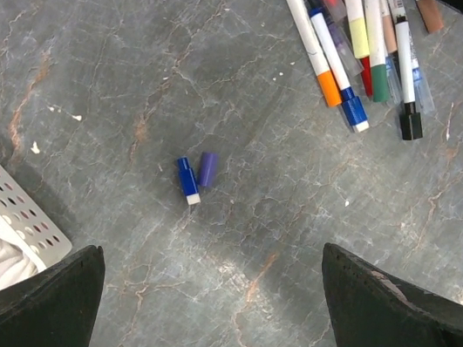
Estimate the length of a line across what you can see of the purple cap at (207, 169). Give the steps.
Real span: about 3.0 cm
Opposite edges: (205, 187), (210, 153)
Span in the image = sqrt((210 - 205)^2 + (187 - 153)^2) = 34 px
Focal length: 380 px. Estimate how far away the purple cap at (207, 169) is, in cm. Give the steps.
Depth = focal length * real span / span in the image = 380 * 3.0 / 34 = 33.5 cm
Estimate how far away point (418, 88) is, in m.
0.330
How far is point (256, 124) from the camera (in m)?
0.338
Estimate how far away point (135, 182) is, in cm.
34.3
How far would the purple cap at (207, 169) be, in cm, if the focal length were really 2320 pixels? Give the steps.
Depth = focal length * real span / span in the image = 2320 * 3.0 / 34 = 204.7 cm
